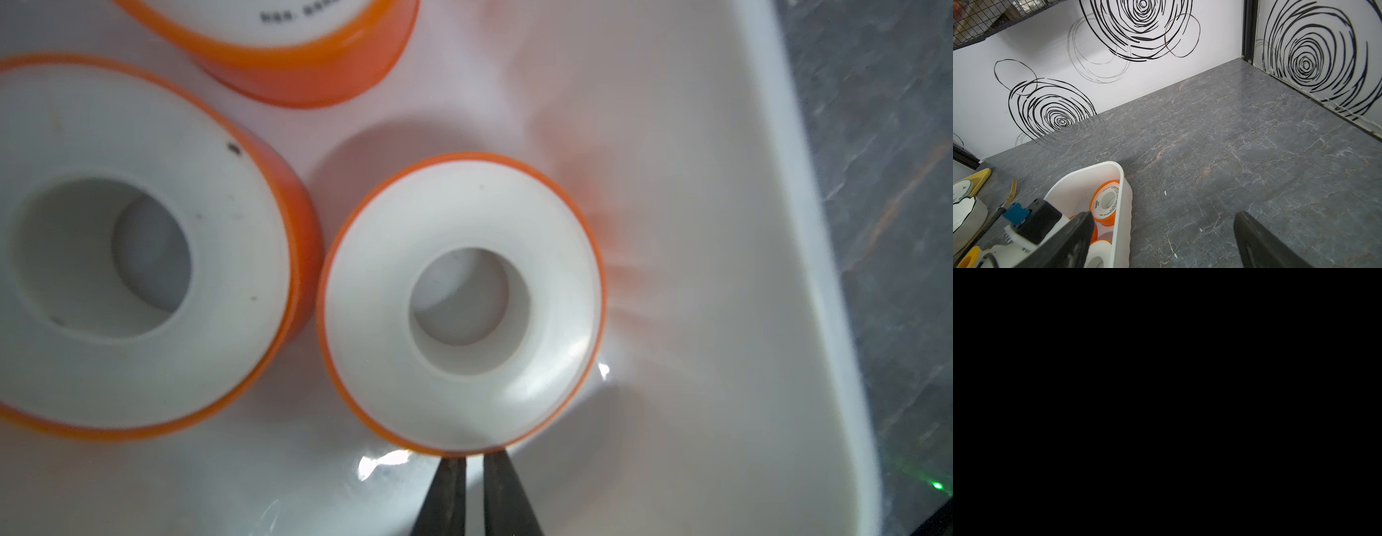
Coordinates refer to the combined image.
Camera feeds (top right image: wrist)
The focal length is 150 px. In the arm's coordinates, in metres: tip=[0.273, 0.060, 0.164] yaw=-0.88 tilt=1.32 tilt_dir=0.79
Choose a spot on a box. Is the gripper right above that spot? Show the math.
Box: at (1124, 209)
Where the gripper would land: (1206, 267)
Offset right in the image ~ -0.105 m
Offset up in the image ~ 0.063 m
Image right, in the arm's axes = (cos(yaw), sin(yaw)) = (cos(-0.88), sin(-0.88)) = (0.637, -0.771)
Image up, in the arm's axes = (-sin(yaw), cos(yaw)) = (0.771, 0.637)
Move = offset right * image right + offset up * image up = -0.105 * (0.637, -0.771) + 0.063 * (0.771, 0.637) = (-0.018, 0.121) m
New position = tip + move = (0.273, 0.060) + (-0.018, 0.121) = (0.255, 0.181) m
Distance to move = sqrt((-0.018)**2 + 0.121**2) = 0.122 m
Lined up (within 0.02 m)? 0.122 >= 0.02, so no
